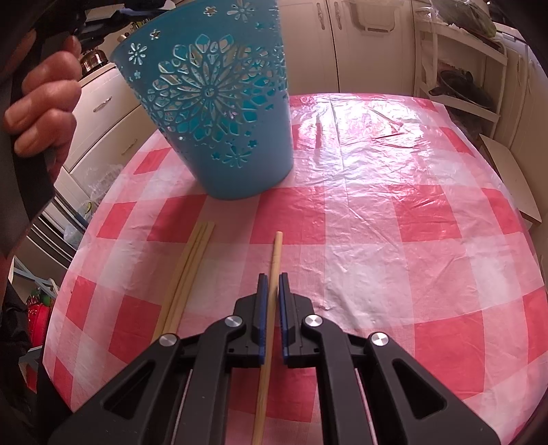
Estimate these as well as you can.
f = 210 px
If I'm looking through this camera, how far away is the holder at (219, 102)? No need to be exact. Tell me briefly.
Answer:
The depth is 11 centimetres.
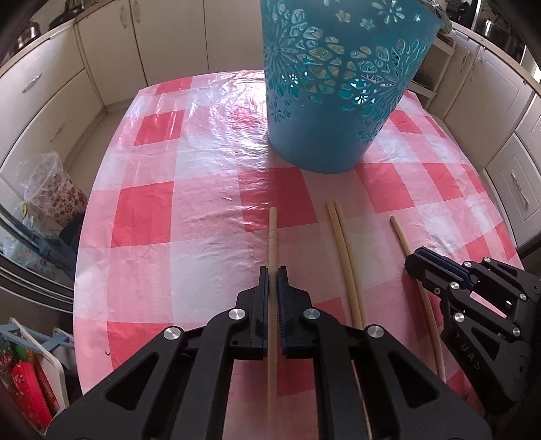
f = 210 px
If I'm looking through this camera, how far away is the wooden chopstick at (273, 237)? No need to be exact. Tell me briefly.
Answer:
The depth is 14 centimetres.
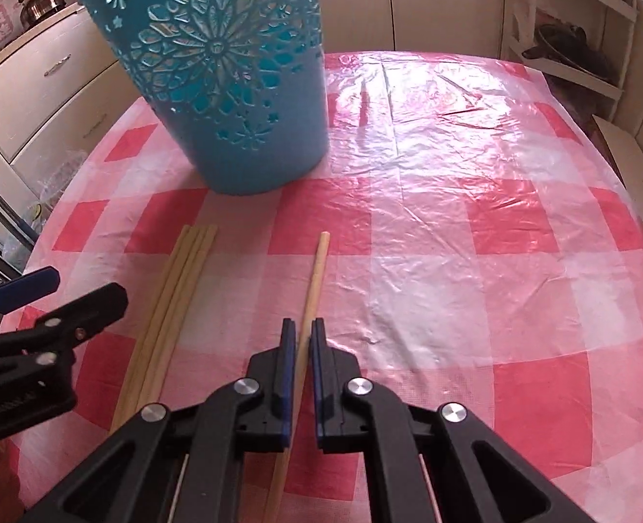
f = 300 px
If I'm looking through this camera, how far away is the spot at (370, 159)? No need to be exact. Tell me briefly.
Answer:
The depth is 18 centimetres.
